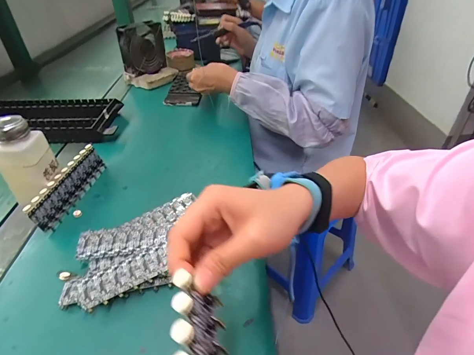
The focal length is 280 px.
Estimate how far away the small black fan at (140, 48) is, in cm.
74.4
